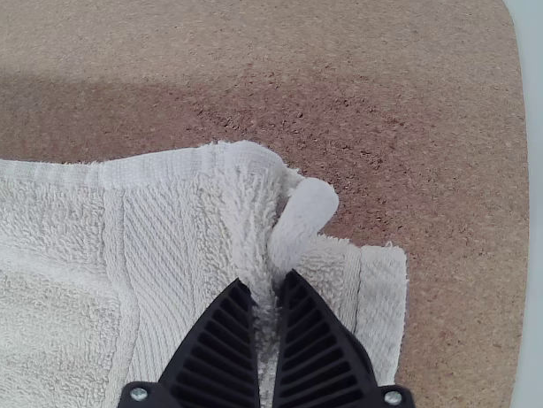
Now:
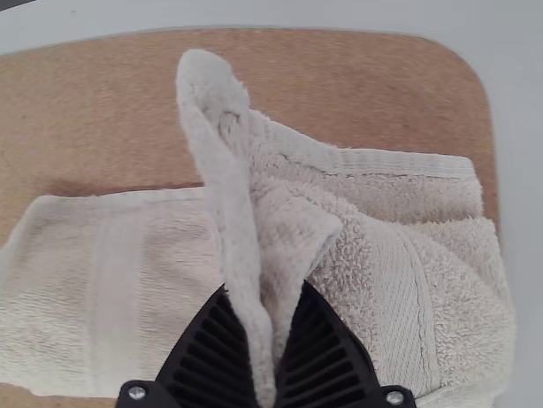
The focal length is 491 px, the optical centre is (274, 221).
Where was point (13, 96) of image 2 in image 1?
out of view
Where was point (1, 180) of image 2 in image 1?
out of view
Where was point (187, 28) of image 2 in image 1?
out of view
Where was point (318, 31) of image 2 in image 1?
out of view
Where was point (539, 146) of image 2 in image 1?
out of view
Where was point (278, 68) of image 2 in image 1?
out of view
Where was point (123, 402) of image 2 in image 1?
on the gripper
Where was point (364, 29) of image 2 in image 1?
out of view
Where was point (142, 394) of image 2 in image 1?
on the gripper
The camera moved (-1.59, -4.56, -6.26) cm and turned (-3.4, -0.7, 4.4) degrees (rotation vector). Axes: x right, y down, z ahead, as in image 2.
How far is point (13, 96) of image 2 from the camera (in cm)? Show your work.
Same point in image 1: out of view, so can't triangulate
Depth ≈ 27.7 cm
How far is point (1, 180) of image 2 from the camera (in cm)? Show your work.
Same point in image 1: out of view, so can't triangulate
Depth ≈ 26.6 cm
